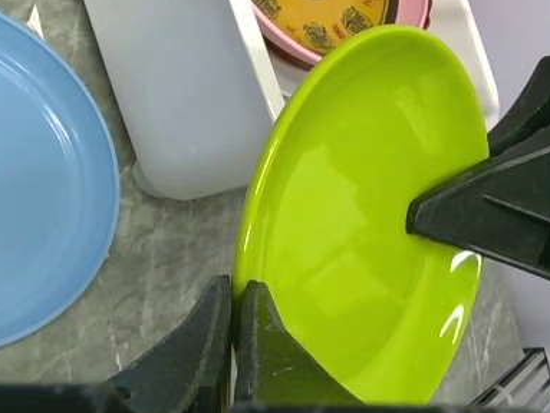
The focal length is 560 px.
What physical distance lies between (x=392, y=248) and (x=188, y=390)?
6.51 inches

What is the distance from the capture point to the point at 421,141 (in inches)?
8.76

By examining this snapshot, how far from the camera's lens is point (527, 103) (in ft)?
0.862

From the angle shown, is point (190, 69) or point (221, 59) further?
point (190, 69)

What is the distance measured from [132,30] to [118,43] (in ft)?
0.068

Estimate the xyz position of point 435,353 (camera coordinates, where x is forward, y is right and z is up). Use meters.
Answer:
(0.238, 0.068, -0.063)

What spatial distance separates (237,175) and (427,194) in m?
0.129

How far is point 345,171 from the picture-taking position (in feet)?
0.657

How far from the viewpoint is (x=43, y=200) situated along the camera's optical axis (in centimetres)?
34.6

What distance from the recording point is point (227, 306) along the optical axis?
0.119m

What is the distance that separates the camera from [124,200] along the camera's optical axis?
39.0cm

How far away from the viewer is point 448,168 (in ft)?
0.767

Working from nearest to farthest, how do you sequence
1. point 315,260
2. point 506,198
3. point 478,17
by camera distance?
point 315,260
point 506,198
point 478,17

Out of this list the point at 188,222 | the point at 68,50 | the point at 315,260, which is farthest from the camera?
the point at 188,222

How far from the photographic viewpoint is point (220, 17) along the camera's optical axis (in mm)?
282

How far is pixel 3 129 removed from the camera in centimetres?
33.9

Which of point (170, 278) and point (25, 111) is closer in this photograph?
point (25, 111)

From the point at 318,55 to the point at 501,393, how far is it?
567mm

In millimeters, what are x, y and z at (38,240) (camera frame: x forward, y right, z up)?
(341, -145, -21)

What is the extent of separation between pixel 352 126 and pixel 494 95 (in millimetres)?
308

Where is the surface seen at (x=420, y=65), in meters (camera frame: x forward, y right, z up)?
(0.199, 0.051, 0.049)

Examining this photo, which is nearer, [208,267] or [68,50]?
[68,50]
